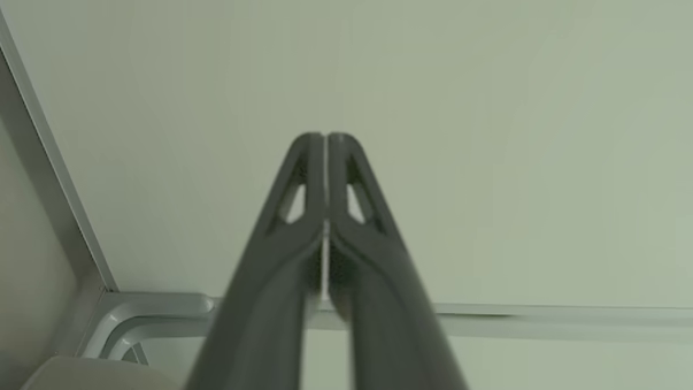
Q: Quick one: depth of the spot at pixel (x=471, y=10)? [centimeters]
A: Somewhere near 58.5 centimeters.
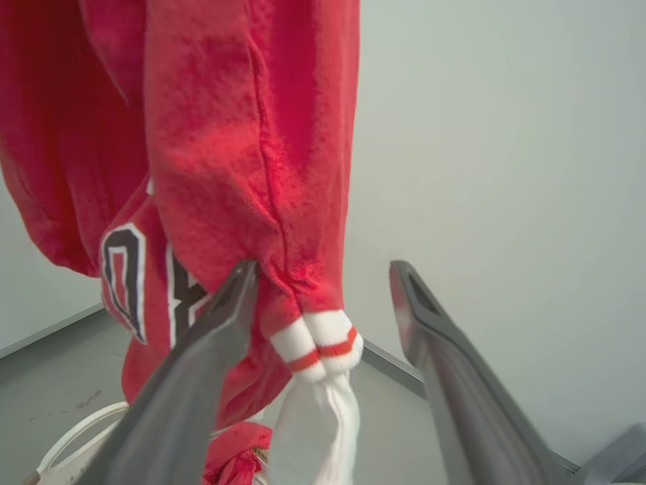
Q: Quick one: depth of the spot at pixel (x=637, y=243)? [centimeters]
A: Somewhere near 47.3 centimeters.
